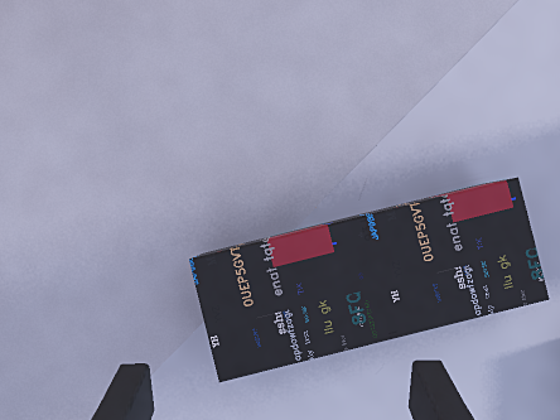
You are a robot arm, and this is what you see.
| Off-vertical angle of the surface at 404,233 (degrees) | 90° |
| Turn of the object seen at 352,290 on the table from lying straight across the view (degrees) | 14° |
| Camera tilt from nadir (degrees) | 1° |
